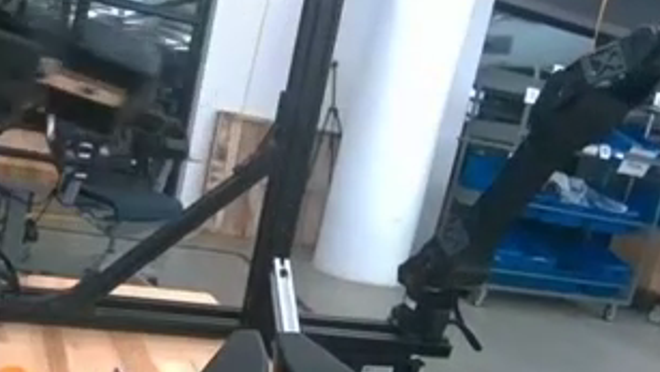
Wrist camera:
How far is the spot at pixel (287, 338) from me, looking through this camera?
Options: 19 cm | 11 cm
11 cm
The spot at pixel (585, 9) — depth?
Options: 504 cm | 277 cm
504 cm
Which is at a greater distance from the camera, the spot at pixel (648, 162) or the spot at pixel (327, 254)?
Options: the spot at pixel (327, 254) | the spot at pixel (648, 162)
the spot at pixel (648, 162)
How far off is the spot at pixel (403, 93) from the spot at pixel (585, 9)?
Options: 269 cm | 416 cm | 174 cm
174 cm
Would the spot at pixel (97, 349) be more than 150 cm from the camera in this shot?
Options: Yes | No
No
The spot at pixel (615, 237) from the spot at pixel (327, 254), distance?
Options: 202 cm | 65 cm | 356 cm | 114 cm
202 cm
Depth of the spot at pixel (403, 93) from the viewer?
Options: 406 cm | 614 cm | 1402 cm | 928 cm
406 cm
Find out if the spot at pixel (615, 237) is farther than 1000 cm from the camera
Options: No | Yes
No
